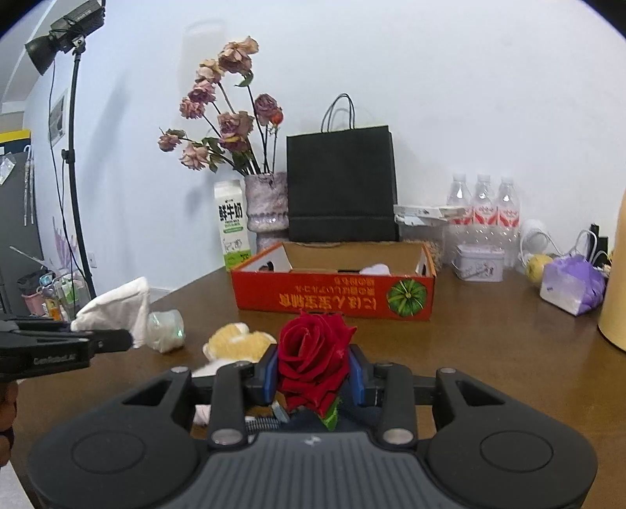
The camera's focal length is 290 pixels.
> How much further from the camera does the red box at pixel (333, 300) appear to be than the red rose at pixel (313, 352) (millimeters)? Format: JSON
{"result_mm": 319}
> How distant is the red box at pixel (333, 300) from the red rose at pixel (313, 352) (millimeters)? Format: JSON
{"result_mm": 321}
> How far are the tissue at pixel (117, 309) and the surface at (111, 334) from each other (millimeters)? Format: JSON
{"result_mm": 22}
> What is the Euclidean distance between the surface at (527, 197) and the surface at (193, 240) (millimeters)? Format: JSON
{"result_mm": 1055}
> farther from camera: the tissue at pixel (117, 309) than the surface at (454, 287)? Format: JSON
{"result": false}
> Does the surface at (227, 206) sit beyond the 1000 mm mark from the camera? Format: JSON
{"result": false}
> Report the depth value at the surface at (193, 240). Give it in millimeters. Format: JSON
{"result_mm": 982}
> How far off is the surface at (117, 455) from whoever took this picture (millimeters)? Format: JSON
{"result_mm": 41}
